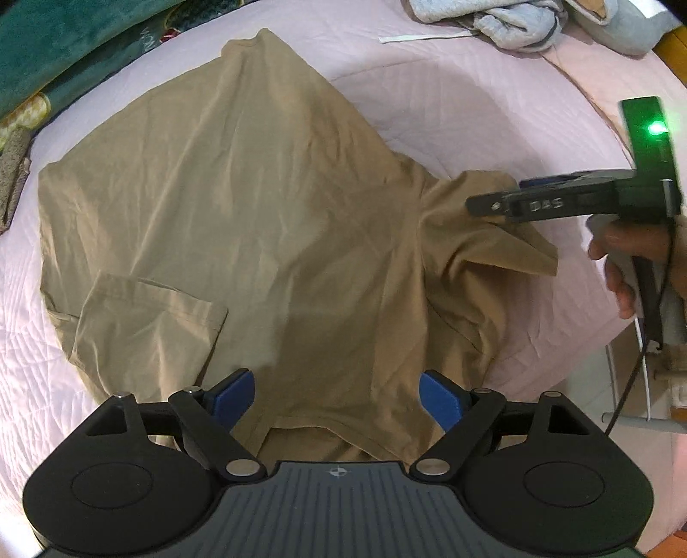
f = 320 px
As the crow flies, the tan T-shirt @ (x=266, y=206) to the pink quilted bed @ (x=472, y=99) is 12.4 inches.
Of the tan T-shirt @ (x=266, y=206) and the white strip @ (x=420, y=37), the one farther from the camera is the white strip.
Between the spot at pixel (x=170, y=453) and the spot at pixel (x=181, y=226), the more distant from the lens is the spot at pixel (x=181, y=226).
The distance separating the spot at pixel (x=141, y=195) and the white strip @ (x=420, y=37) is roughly 19.2 inches.
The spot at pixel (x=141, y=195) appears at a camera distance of 12.8 inches.
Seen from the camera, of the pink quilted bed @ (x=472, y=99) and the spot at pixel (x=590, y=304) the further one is the pink quilted bed @ (x=472, y=99).
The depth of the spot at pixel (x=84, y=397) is 10.9 inches.
